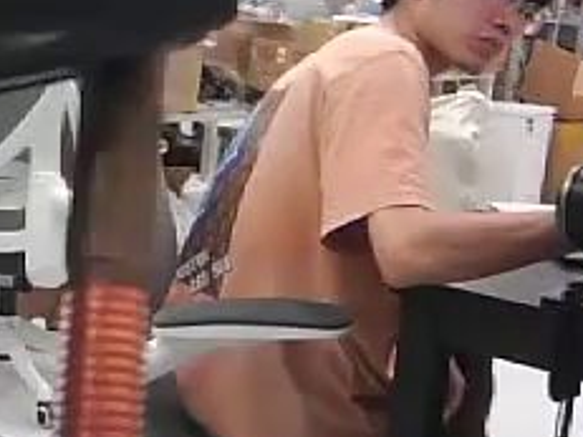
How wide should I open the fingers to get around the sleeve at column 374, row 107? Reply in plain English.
The width across the sleeve at column 374, row 107 works out to 12.7 centimetres.
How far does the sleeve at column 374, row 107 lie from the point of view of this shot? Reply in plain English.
Along the camera's viewing axis, the sleeve at column 374, row 107 is 147.8 centimetres out.
